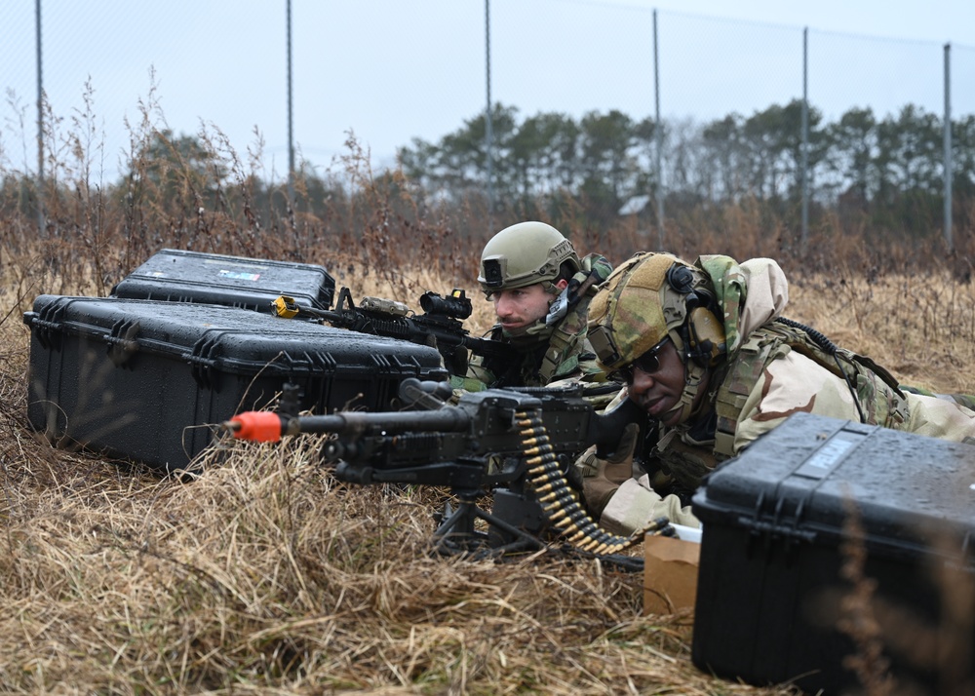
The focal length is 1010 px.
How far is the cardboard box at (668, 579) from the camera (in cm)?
295.9
